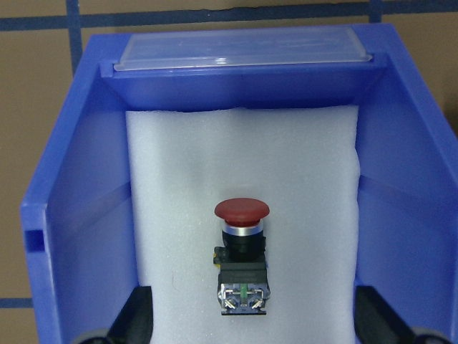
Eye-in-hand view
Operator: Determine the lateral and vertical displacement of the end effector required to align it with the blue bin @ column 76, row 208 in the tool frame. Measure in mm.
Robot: It's 93 mm left and 38 mm up in the gripper's frame.
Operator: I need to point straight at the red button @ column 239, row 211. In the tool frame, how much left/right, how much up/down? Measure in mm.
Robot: It's 7 mm left and 25 mm up.
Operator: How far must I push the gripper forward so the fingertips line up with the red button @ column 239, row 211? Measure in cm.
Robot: It's 6 cm.
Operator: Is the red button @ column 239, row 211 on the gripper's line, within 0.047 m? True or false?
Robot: true
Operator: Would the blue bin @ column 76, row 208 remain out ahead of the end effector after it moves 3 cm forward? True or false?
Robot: false
